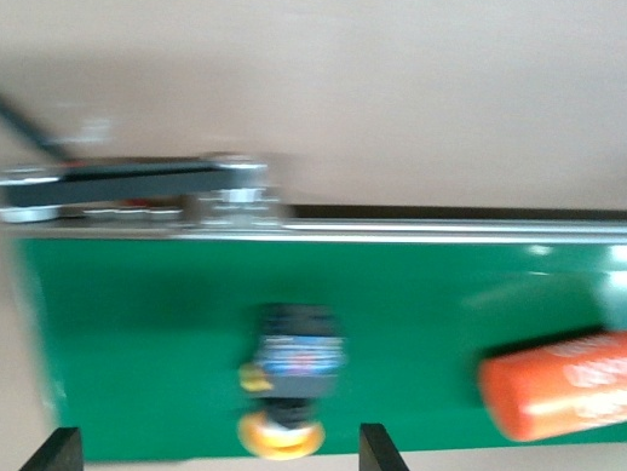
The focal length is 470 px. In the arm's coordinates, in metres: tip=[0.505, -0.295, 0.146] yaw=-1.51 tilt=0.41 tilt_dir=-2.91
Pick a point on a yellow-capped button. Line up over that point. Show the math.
Yellow-capped button: pixel (289, 380)
Where the gripper would land: (219, 302)
Error right in the picture ~ 0.033 m
Error up in the picture ~ -0.031 m
Picture right, in the arm's axes = (cos(yaw), sin(yaw)) = (cos(-1.51), sin(-1.51)) = (0.061, -0.998)
Picture up, in the arm's axes = (-sin(yaw), cos(yaw)) = (0.998, 0.061)
Move = error right * picture right + error up * picture up = 0.033 * (0.061, -0.998) + (-0.031) * (0.998, 0.061) = (-0.029, -0.035) m
New position = tip + move = (0.505, -0.295) + (-0.029, -0.035) = (0.476, -0.330) m
Distance to move = sqrt((-0.029)**2 + (-0.035)**2) = 0.045 m
Lined up before moving (within 0.02 m)? 0.045 >= 0.02, so no
